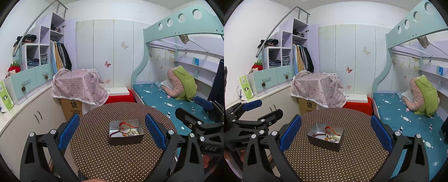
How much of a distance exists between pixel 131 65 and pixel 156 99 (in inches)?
33.27

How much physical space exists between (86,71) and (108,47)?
2.141 ft

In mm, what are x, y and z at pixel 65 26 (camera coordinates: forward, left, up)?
(1156, 921, 1271)

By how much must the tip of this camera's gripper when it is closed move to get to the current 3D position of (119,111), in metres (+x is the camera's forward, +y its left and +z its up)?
(0.423, -0.047, -0.105)

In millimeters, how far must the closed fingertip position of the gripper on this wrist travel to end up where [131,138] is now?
242

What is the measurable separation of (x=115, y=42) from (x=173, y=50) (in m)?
1.405

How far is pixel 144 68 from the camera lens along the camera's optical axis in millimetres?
1689

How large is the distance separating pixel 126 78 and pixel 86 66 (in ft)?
2.787

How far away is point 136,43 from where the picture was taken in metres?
1.499

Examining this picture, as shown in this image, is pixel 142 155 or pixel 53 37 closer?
pixel 142 155

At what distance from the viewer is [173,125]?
0.371 m

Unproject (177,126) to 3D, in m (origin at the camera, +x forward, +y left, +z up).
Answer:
(0.650, -0.697, -0.384)

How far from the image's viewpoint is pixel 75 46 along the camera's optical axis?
1.389 m

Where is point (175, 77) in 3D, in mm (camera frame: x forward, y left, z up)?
(1173, -1087, 224)

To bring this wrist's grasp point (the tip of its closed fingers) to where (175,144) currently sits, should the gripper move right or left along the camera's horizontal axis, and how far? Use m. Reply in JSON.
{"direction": "right", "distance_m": 0.055}

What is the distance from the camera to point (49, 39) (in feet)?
2.773

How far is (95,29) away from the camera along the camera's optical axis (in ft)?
4.411

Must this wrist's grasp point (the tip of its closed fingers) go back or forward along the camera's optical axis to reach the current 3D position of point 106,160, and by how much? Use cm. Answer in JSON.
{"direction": "forward", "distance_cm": 11.6}

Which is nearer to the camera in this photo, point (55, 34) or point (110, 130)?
point (110, 130)

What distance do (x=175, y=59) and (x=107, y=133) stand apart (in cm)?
217.3

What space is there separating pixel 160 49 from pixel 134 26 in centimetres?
74.7

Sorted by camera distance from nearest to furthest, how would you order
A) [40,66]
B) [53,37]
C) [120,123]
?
[120,123] < [40,66] < [53,37]

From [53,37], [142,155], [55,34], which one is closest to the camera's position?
[142,155]

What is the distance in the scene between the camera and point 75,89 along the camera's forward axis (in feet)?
3.392

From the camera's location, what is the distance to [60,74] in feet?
3.708

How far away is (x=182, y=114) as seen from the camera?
0.089 m

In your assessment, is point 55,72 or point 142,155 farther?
point 55,72
